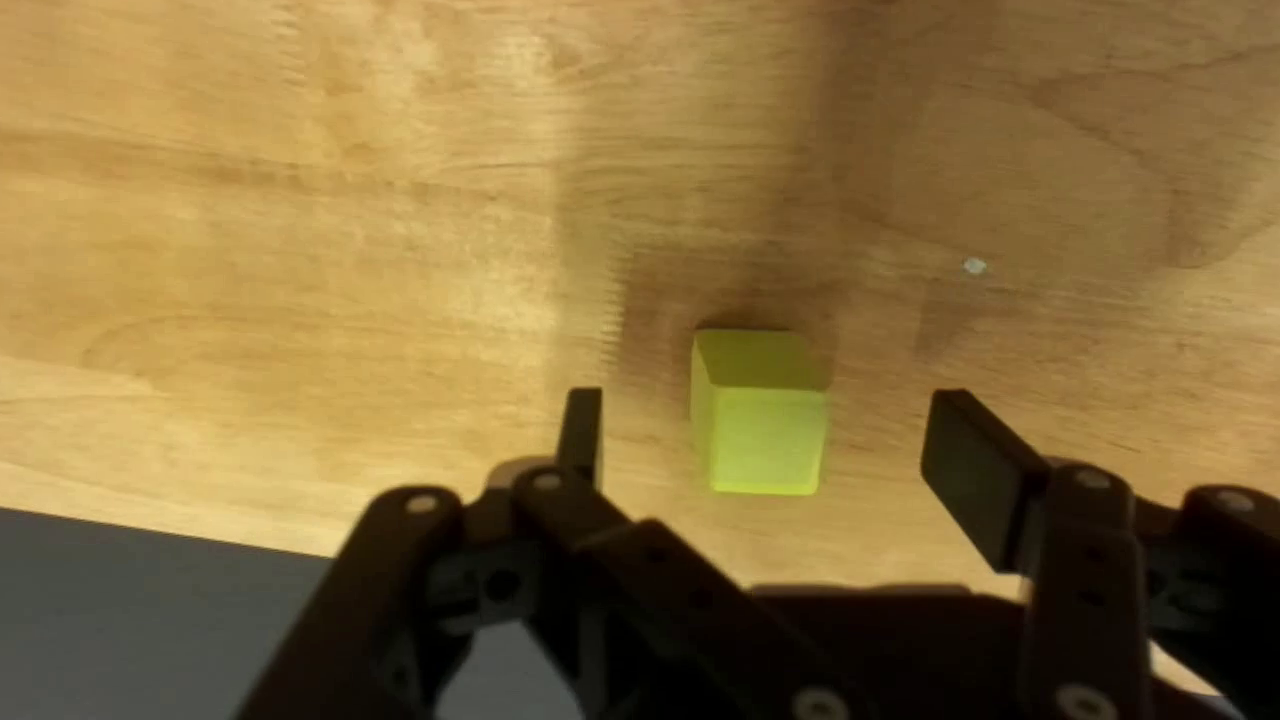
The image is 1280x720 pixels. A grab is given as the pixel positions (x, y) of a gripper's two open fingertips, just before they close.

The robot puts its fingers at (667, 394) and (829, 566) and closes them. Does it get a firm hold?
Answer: No

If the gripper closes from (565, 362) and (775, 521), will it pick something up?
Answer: No

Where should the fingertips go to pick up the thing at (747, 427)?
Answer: [[657, 384], [855, 394]]

